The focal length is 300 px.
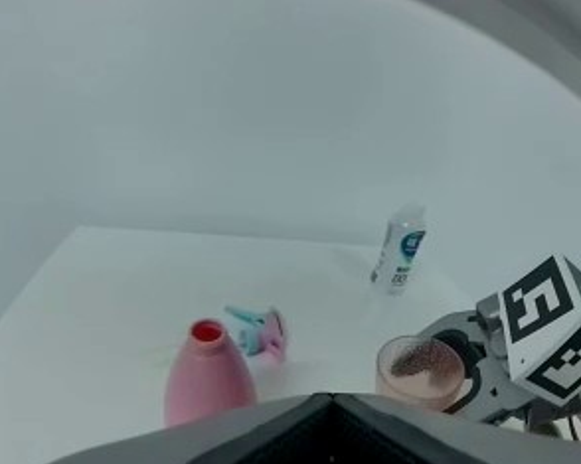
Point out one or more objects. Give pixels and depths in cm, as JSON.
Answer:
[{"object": "container", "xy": [210, 378], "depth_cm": 19.7}]

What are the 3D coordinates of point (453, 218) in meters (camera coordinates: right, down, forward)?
(0.441, -0.042, 0.737)

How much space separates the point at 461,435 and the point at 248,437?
59 mm

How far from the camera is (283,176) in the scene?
0.640 m

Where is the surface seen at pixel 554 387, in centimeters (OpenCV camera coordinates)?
(18.1, 10.8, 14.4)

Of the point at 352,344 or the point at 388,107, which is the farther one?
the point at 388,107

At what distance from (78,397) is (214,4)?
64.0cm

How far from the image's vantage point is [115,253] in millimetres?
512

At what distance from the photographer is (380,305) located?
49.8cm

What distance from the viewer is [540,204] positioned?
0.758 meters

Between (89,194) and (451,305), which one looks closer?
(451,305)

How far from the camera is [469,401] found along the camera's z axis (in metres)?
0.189

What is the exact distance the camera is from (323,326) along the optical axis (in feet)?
1.418

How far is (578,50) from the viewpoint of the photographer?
0.556 meters

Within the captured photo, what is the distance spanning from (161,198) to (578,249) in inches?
57.39

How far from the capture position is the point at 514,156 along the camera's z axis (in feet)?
2.233

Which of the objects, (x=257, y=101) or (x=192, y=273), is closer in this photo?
(x=192, y=273)

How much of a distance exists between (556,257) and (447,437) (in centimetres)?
18.4
